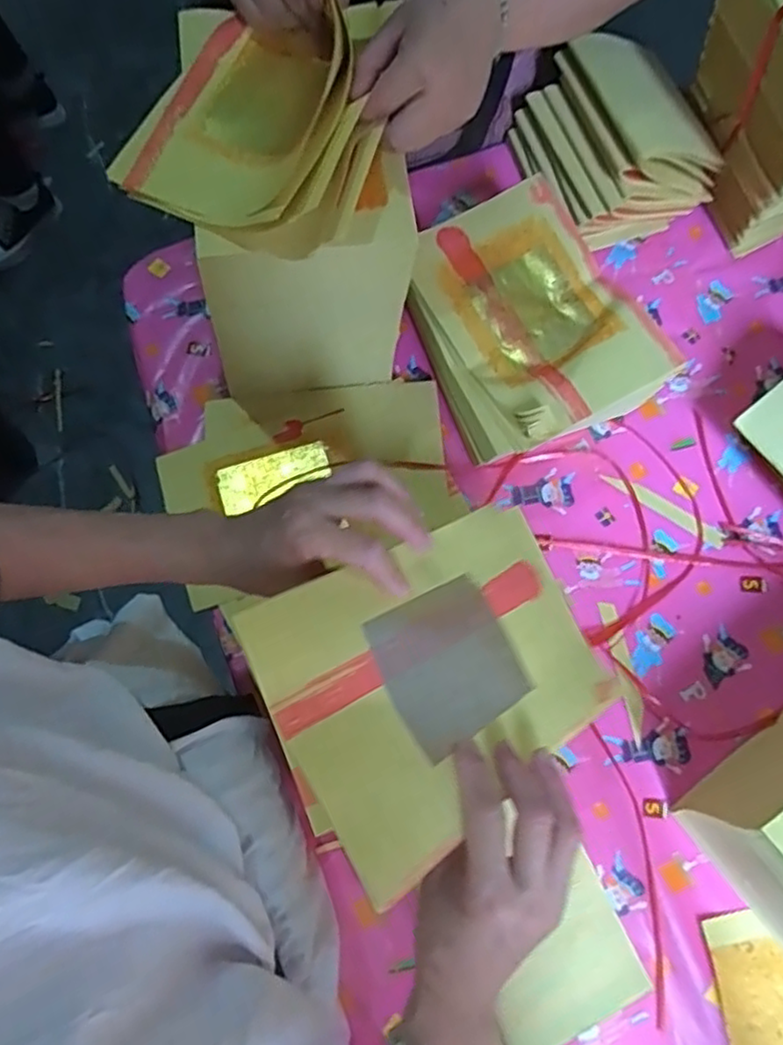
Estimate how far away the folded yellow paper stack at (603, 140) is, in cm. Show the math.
Endpoints: (559, 50), (681, 214)
Actual size ≈ 20.5 cm
Apparent size = √((681 − 559)² + (214 − 50)²) = 204 px
Focal length ≈ 680 px
Depth = focal length × actual size / apparent size = 680 × 20.5 / 204 = 68.3 cm
